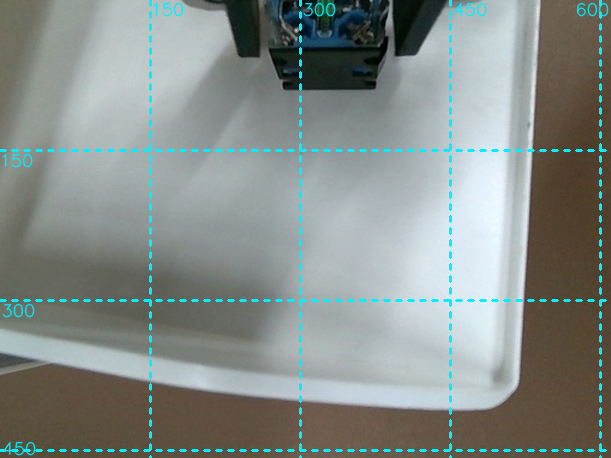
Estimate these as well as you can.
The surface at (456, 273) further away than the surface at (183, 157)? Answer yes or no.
No

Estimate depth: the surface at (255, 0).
13.2 cm

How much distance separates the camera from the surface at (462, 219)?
14.7 cm

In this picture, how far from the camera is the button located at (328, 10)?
13.2 cm

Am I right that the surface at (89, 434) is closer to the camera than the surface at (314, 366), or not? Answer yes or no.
No

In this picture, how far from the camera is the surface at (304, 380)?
10.0 cm

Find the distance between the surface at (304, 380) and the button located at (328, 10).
10.0 cm

